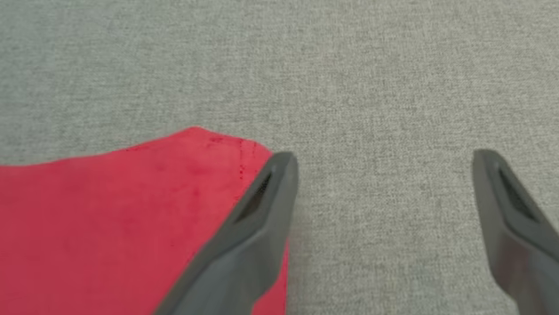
<question>From the camera, how far is the point at x=457, y=250? No need to be exact.</question>
<answer>144 mm</answer>
<question>Work out which of the point at x=104, y=46 and the point at x=228, y=104 is closer to the camera.</question>
<answer>The point at x=228, y=104</answer>
<question>Depth to the point at x=34, y=301, please. No need to be exact.</question>
<answer>155 mm</answer>
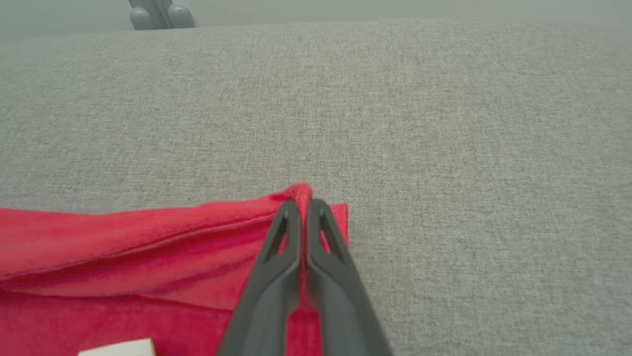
<question>From the camera, how far is the point at x=584, y=329? No need to be exact.</question>
<answer>149 mm</answer>
<question>Work out which of the point at x=415, y=190 and the point at x=482, y=270 is closer to the camera.</question>
<answer>The point at x=482, y=270</answer>
<question>Depth to the point at x=595, y=36, please. No need to be exact.</question>
<answer>291 mm</answer>
